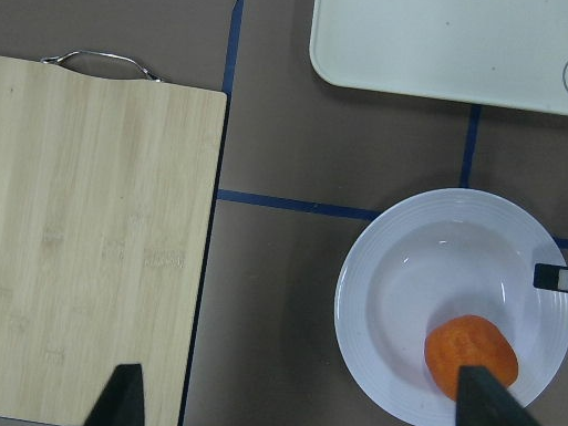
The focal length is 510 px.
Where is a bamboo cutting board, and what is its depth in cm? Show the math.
Location: (82, 184)
Edges: (47, 421), (98, 79)
Size in the image = √((98 - 47)² + (421 - 79)²) = 346 px
Actual size ≈ 32.5 cm
Depth = focal length · actual size / size in the image = 510 · 32.5 / 346 = 47.9 cm
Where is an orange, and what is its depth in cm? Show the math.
Location: (471, 341)
Edges: (429, 366), (509, 344)
Size in the image = √((509 - 429)² + (366 - 344)²) = 83 px
Actual size ≈ 7.0 cm
Depth = focal length · actual size / size in the image = 510 · 7.0 / 83 = 43.0 cm
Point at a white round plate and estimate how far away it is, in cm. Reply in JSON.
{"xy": [446, 255], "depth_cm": 49.0}
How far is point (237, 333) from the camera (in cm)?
49.6
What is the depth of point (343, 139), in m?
0.495
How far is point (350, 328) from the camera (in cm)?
46.9
